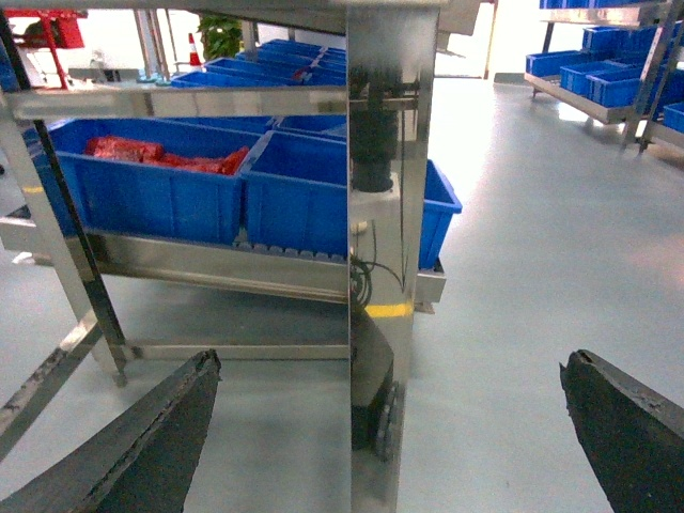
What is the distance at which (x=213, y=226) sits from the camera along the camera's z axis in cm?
94.5

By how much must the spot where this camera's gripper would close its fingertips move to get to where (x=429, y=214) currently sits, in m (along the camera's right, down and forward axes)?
(0.166, -0.134, 0.824)

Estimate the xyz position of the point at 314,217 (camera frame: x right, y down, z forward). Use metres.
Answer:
(-0.075, -0.106, 0.940)

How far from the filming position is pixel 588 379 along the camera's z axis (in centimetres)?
9.1

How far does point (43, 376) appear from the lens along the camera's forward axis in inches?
29.55

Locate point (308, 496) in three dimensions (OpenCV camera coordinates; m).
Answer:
(-0.074, 0.424, 0.771)

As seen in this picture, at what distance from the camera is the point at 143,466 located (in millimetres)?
70

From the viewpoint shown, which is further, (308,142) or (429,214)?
(308,142)

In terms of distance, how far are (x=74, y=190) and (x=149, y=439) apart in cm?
100.0

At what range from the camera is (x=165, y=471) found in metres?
0.08

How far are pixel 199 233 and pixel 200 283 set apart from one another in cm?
11.4

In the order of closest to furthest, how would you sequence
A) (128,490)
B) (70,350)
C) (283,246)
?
(128,490) → (70,350) → (283,246)

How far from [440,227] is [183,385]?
896mm

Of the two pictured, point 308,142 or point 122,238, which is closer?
point 122,238

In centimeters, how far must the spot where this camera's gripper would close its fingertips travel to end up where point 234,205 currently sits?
87.6

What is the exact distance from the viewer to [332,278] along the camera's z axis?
3.144 feet

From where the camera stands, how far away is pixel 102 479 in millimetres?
62

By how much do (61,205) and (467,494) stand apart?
0.92 meters

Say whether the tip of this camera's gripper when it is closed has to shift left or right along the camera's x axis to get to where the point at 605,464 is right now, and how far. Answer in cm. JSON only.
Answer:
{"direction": "right", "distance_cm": 4.4}

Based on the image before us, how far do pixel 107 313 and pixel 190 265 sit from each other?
7.99 inches

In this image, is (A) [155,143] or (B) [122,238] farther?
(A) [155,143]

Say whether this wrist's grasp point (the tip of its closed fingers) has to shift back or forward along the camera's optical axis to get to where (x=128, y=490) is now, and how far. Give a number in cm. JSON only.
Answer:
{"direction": "back", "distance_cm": 3.5}

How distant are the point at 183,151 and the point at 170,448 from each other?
48.29 inches

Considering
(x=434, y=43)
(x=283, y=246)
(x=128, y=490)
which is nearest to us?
(x=128, y=490)

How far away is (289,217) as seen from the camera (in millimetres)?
938

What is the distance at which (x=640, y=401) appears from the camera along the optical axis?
8.1cm

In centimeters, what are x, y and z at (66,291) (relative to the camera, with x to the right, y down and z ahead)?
(-60.5, 5.6, 90.3)
